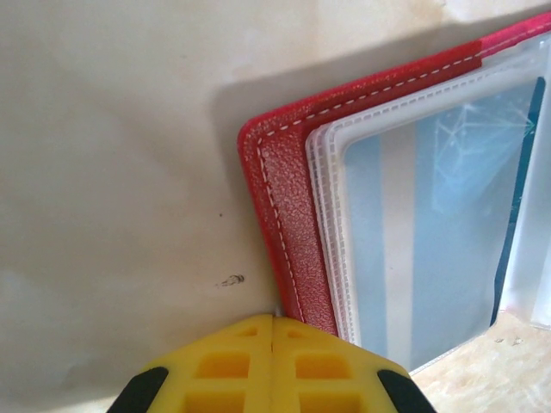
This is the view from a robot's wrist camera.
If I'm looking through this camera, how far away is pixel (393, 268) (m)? ~0.088 meters
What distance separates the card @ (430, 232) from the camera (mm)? ~89 millimeters
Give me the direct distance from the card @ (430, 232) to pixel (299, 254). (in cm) ~3.8 centimeters
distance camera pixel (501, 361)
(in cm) ~16.0 centimeters
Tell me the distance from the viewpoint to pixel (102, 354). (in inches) ~3.0 inches
